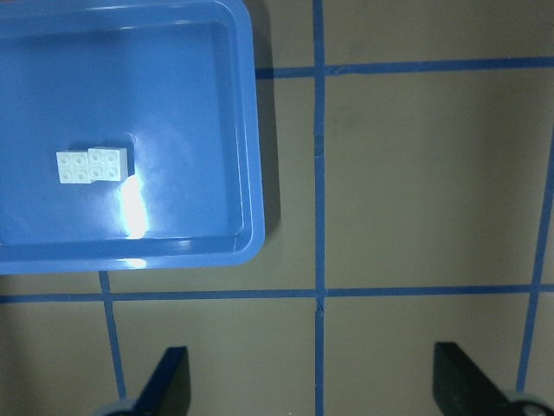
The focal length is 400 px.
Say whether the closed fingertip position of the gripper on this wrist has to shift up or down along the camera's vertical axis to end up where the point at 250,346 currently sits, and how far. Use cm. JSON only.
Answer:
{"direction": "down", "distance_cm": 10.5}

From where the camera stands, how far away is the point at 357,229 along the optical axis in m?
0.435

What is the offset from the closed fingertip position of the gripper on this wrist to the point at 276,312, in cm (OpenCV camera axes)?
(-1.4, 6.2, 30.2)

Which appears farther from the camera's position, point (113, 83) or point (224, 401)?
point (224, 401)

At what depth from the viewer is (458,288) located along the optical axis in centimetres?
44.8

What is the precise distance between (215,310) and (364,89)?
0.291 m

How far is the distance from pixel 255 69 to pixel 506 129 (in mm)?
258

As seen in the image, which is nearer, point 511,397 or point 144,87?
point 144,87

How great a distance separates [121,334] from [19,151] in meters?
0.233

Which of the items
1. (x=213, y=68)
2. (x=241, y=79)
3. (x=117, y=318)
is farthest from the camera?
(x=117, y=318)

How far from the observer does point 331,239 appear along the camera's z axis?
0.438 m

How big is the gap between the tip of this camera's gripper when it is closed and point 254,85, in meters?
0.275

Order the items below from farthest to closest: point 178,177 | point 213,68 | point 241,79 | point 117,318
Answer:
1. point 117,318
2. point 178,177
3. point 213,68
4. point 241,79

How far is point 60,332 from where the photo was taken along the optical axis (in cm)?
48.0

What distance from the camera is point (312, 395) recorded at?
1.606 ft

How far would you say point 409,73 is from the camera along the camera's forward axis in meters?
0.393

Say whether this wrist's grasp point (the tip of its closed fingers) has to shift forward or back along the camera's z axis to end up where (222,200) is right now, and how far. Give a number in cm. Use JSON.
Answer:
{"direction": "forward", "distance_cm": 26.9}

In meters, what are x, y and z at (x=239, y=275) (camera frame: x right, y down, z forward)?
(-0.044, 0.075, 0.452)

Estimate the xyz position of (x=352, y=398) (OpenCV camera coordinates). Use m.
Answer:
(0.090, 0.231, 0.489)

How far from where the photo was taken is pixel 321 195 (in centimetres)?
42.6

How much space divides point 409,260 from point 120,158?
0.322 meters

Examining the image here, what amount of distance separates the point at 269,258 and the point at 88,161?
212mm

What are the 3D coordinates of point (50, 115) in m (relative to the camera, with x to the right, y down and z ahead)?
(-0.235, -0.095, 0.414)

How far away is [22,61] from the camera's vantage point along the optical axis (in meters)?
0.401

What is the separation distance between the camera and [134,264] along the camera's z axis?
420mm

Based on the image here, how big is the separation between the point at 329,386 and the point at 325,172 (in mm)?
262

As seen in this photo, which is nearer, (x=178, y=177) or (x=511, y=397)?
(x=178, y=177)
